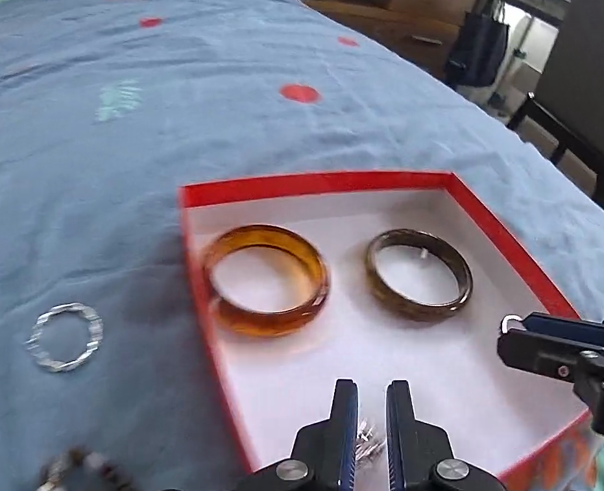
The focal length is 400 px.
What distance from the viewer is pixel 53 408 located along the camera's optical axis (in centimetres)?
15.1

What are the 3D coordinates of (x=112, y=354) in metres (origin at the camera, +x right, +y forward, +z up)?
(-0.095, 0.176, -0.050)

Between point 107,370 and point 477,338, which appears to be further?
point 477,338

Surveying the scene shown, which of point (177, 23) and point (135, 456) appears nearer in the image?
point (135, 456)

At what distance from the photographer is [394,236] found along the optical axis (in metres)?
0.27

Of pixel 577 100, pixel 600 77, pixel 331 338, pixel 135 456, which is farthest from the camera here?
pixel 577 100

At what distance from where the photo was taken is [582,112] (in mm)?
822

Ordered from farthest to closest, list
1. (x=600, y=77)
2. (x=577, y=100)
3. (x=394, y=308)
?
1. (x=577, y=100)
2. (x=600, y=77)
3. (x=394, y=308)

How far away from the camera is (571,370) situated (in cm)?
12.9

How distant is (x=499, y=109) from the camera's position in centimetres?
168.3

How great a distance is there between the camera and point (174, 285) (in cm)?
21.2

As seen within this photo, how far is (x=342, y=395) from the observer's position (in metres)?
0.11

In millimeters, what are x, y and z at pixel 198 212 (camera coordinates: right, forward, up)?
(-61, 232, 20)

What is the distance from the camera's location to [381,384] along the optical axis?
0.633ft

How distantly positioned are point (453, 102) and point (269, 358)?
1.526 feet

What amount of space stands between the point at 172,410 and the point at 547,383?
0.21 metres

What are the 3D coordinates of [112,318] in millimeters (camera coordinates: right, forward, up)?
(-100, 190, -35)

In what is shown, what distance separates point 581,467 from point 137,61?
593 mm

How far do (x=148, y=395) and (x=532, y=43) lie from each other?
77.38 inches

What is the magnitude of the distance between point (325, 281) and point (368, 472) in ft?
0.35

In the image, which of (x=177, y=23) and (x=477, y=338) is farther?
(x=177, y=23)

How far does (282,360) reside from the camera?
0.20 metres

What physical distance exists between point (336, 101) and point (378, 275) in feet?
0.85
